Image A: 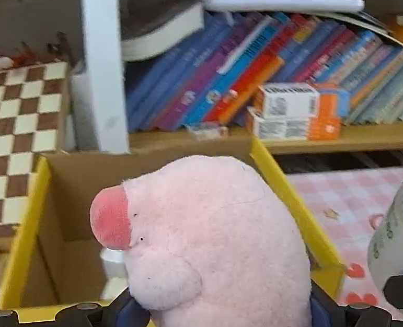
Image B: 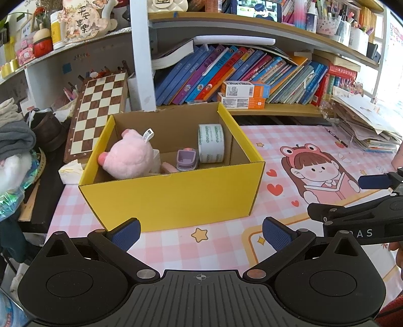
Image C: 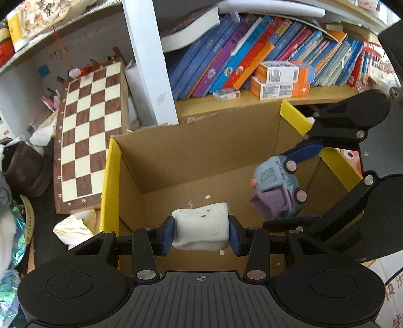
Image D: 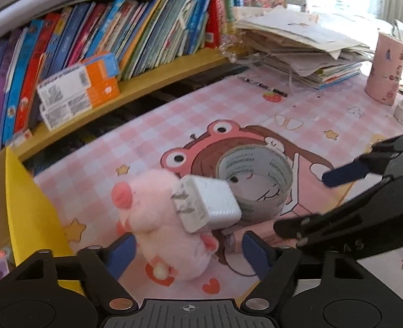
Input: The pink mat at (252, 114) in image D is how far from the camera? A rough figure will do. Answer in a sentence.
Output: Relative to the camera, the pink mat at (252, 114) in image D sits at a depth of 38 centimetres.
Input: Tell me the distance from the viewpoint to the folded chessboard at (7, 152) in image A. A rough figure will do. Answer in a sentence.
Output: As far as I can tell, the folded chessboard at (7, 152) in image A is 45 centimetres from the camera.
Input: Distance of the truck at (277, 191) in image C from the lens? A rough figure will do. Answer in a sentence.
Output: The distance between the lens and the truck at (277, 191) in image C is 15 centimetres.
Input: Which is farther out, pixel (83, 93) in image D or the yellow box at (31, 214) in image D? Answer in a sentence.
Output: Comparing how far pixel (83, 93) in image D and the yellow box at (31, 214) in image D are from the camera, the farther is pixel (83, 93) in image D.
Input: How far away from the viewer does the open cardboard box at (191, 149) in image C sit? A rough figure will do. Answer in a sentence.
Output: Along the camera's viewing axis, the open cardboard box at (191, 149) in image C is 25 centimetres out.
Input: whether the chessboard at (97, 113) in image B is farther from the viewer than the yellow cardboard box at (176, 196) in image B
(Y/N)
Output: Y
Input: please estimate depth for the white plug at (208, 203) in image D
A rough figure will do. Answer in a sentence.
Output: The scene depth at the white plug at (208, 203) in image D is 18 centimetres.
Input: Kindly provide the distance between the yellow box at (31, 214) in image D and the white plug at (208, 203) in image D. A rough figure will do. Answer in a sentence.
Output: The Euclidean distance from the yellow box at (31, 214) in image D to the white plug at (208, 203) in image D measures 16 centimetres.
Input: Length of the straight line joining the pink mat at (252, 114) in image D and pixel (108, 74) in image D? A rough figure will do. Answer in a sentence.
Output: distance from the pink mat at (252, 114) in image D to pixel (108, 74) in image D is roughly 26 centimetres
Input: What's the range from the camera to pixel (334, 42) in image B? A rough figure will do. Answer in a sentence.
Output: From the lens, pixel (334, 42) in image B is about 38 centimetres away.
